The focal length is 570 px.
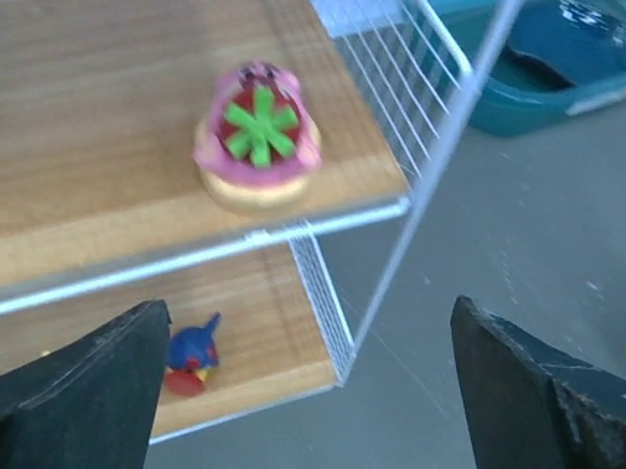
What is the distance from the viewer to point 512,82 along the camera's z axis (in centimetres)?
68.2

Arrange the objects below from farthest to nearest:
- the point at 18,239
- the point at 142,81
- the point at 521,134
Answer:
the point at 521,134 > the point at 142,81 > the point at 18,239

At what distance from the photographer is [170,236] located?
235 millimetres

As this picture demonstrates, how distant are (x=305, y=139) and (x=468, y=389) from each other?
129mm

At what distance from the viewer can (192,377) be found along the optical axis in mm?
404

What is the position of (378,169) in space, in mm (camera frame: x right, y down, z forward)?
(30, -30, 264)

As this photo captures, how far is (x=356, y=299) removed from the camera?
1.672 ft

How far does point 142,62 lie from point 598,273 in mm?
464

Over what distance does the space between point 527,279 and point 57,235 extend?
0.436 metres

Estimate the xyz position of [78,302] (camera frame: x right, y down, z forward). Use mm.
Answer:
(-194, 56, 468)

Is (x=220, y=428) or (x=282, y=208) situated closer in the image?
(x=282, y=208)

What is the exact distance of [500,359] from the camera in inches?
4.36

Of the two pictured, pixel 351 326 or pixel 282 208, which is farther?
pixel 351 326

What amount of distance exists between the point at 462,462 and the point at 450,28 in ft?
1.693

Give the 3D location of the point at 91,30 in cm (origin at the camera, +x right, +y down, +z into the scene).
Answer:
(-11.6, -10.7, 29.7)

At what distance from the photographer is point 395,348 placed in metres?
0.490

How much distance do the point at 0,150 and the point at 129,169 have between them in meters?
0.058

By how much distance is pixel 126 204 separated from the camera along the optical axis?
242mm

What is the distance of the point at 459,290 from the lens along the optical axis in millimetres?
525

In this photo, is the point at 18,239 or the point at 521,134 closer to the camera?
the point at 18,239

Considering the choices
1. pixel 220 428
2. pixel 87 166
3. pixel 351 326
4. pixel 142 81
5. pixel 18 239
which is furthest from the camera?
pixel 351 326

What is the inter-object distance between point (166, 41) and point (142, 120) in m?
0.056

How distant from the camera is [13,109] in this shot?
264mm
